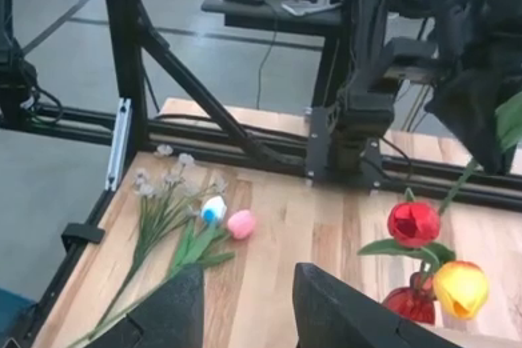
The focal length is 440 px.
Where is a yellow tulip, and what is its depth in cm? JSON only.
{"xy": [461, 283], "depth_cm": 27.3}
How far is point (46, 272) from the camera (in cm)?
160.4
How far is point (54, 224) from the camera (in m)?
1.77
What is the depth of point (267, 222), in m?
0.67
